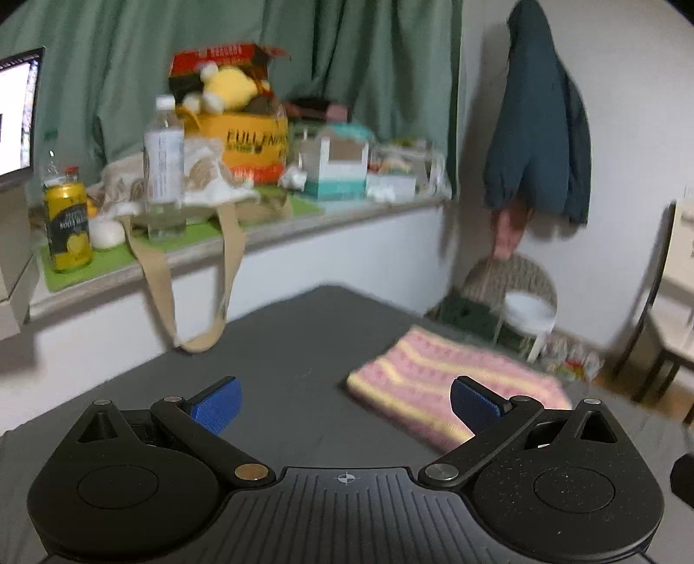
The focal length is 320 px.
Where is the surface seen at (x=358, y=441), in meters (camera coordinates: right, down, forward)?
(0.014, 0.158, 0.334)

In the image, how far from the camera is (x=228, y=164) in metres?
0.761

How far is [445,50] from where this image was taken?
2.883ft

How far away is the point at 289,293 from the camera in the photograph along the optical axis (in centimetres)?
63.4

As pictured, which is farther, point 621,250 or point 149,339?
point 621,250

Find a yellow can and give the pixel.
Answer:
[68, 226]

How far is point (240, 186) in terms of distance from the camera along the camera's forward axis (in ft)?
1.839

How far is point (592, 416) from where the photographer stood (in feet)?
0.241

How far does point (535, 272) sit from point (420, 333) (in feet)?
4.110

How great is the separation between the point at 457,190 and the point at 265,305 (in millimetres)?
870

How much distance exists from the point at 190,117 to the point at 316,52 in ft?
2.573

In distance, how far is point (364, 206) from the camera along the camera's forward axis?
0.730 m

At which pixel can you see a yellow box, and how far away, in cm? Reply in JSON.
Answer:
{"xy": [256, 143], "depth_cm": 79.1}

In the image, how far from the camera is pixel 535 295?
4.654 feet

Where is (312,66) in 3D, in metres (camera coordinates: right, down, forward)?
(-0.149, -1.040, 1.170)

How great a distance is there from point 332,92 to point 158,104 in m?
1.090

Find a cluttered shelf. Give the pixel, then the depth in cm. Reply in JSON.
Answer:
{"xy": [269, 237], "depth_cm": 51.5}

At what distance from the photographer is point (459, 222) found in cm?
146.9

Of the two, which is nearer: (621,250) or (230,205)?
(230,205)

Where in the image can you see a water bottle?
(164, 169)

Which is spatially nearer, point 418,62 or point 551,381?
point 551,381
